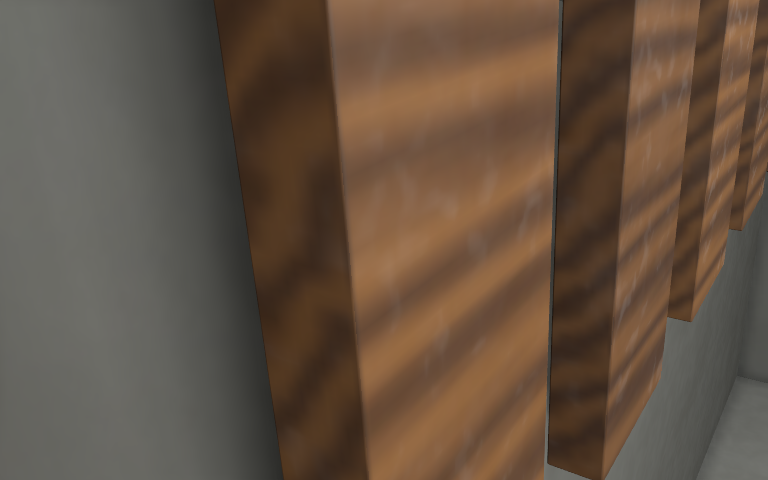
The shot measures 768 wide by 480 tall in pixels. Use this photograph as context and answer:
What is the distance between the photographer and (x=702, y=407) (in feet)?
6.254

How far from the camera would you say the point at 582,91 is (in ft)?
1.624

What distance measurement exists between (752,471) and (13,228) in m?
2.277

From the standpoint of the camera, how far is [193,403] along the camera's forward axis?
35.3 cm

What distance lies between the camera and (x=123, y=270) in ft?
1.002

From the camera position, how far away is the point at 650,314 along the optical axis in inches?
25.37

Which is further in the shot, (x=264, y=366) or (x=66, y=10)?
(x=264, y=366)

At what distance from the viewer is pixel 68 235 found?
28.1 centimetres

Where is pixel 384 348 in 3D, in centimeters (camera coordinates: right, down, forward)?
(0.0, 4.1, 27.1)

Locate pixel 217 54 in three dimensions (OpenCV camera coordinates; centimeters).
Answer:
(-7.6, -8.5, 32.7)

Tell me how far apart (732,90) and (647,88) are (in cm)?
35.2

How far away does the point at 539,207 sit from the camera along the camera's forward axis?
37.6cm

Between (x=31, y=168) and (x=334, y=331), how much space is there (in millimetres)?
126

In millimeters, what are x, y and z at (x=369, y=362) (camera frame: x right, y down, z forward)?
(-5, 45, 263)

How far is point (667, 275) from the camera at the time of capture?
0.676 m

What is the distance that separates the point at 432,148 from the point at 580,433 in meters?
0.406

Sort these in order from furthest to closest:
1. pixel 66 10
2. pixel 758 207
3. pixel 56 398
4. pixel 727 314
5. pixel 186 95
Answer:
pixel 758 207, pixel 727 314, pixel 186 95, pixel 56 398, pixel 66 10

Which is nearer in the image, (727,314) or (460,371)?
(460,371)

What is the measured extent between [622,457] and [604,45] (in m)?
0.903

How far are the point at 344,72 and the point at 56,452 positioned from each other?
198 mm

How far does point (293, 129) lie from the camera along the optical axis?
0.776ft

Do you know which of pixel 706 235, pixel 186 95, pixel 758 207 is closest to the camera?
pixel 186 95

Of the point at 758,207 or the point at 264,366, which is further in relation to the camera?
the point at 758,207
